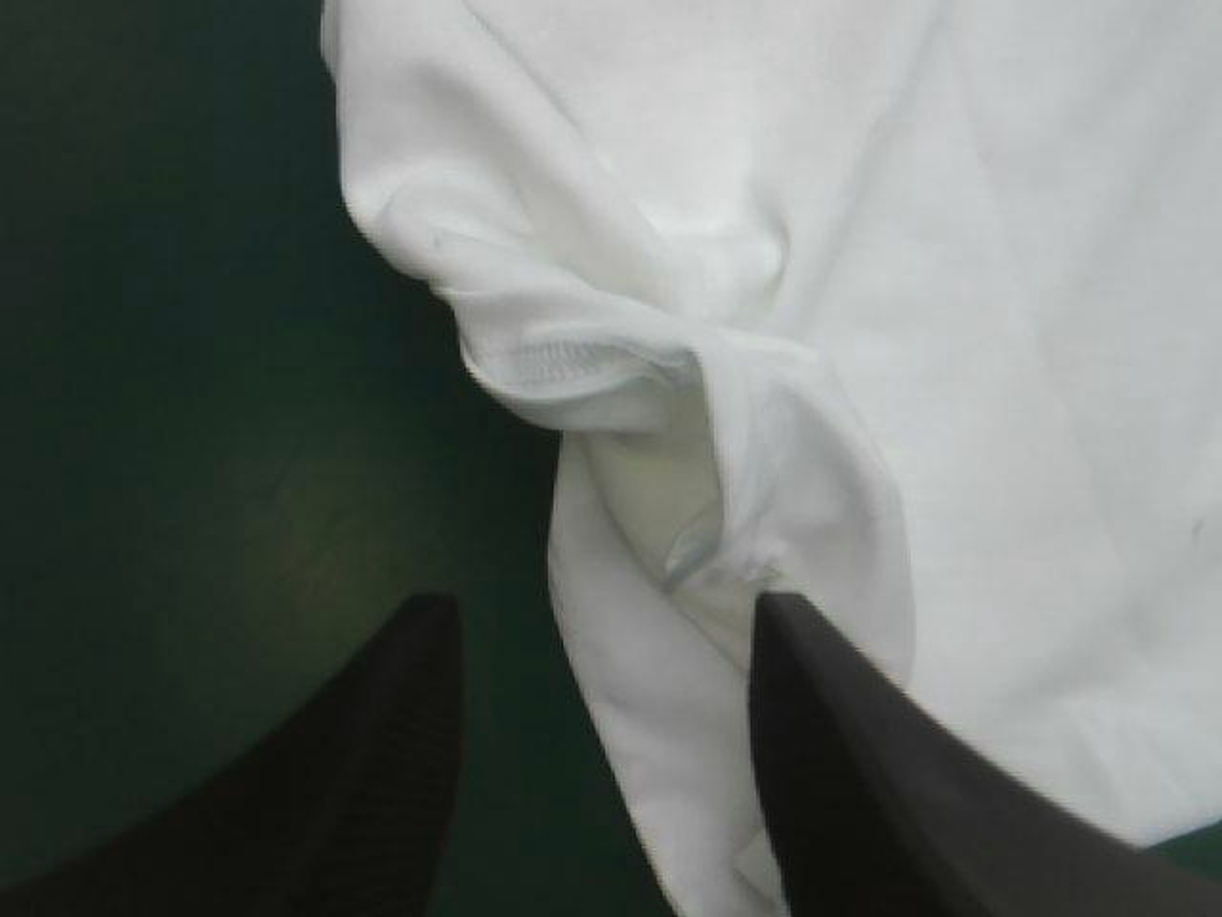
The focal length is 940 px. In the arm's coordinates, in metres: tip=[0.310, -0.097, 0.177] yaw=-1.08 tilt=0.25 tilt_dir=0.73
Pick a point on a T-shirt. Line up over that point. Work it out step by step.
T-shirt: pixel (764, 287)
Where the gripper would land: (632, 513)
Offset right in the picture ≈ 0.028 m
Offset up in the picture ≈ 0.046 m
Picture right, in the arm's axes = (cos(yaw), sin(yaw)) = (cos(-1.08), sin(-1.08)) = (0.471, -0.882)
Picture up, in the arm's axes = (-sin(yaw), cos(yaw)) = (0.882, 0.471)
Move = offset right · picture right + offset up · picture up = 0.028 · (0.471, -0.882) + 0.046 · (0.882, 0.471) = (0.054, -0.003) m
Target = tip + move = (0.310, -0.097) + (0.054, -0.003) = (0.364, -0.100) m
Distance to move = √(0.054² + (-0.003)²) = 0.054 m
Lined up already (within 0.02 m)? 0.054 ≥ 0.02, so no
